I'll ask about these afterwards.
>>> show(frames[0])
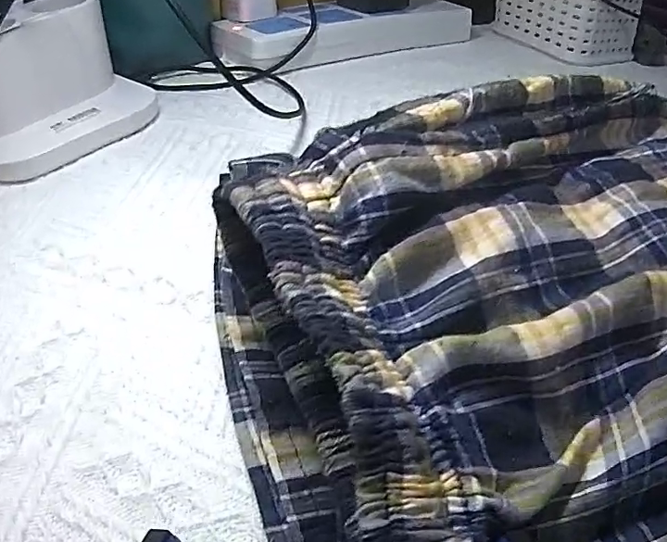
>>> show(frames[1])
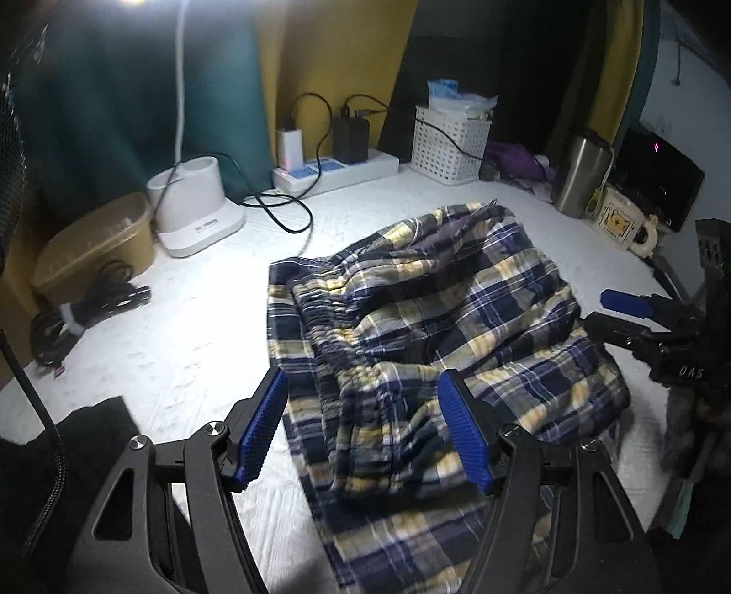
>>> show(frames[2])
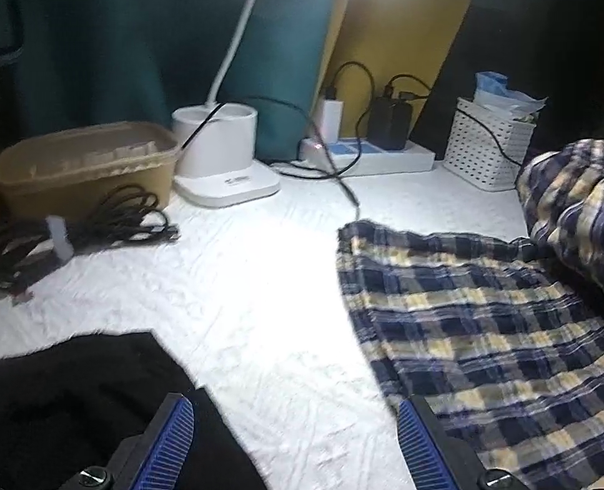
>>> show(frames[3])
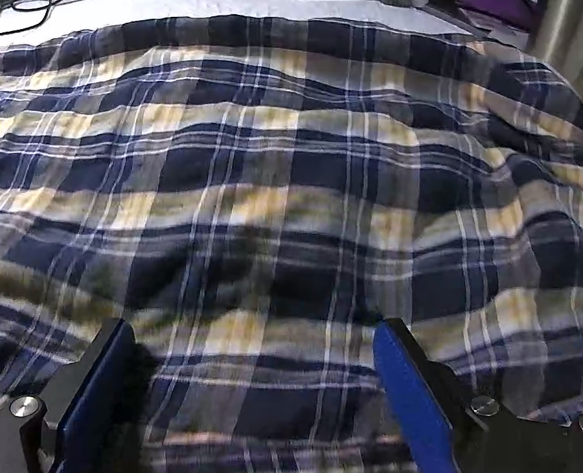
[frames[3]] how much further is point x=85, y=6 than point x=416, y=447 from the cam About 8.5 inches.
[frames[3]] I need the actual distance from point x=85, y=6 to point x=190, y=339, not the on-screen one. About 13.7 inches.
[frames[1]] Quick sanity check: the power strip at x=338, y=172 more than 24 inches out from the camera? No.
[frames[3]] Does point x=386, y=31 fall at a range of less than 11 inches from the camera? Yes.
